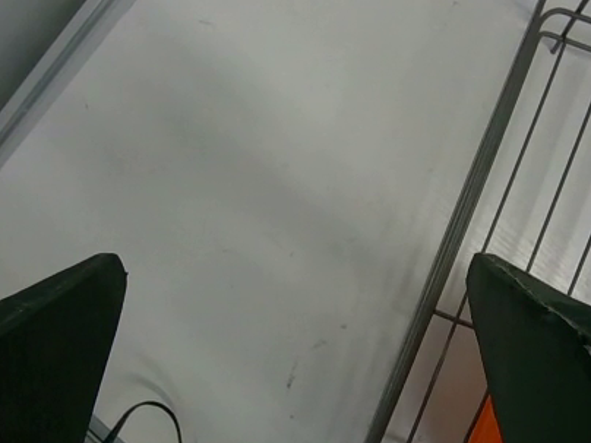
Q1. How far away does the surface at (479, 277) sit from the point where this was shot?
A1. 140 mm

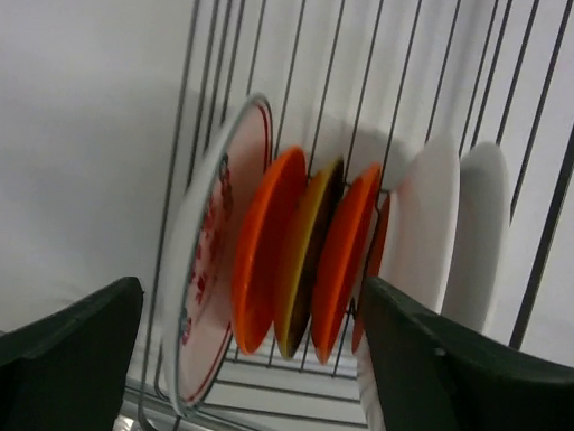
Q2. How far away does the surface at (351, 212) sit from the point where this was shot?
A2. 257 mm

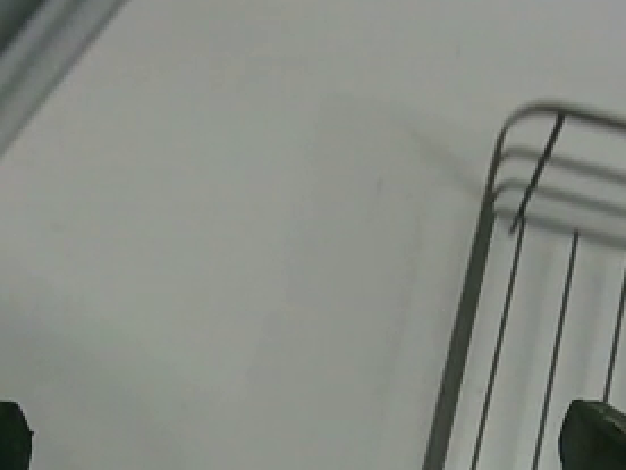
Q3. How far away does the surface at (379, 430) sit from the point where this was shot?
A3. 449 mm

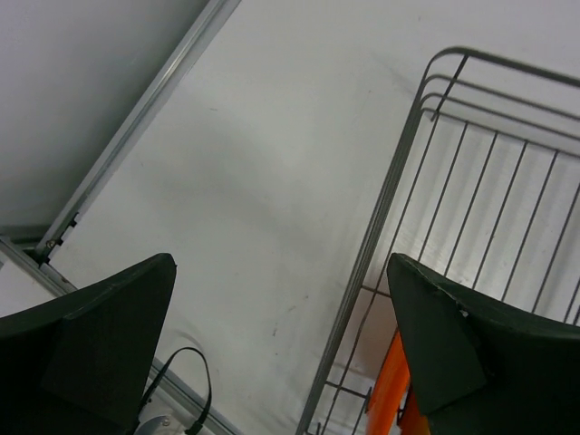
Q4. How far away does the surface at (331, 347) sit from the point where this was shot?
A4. 387 mm

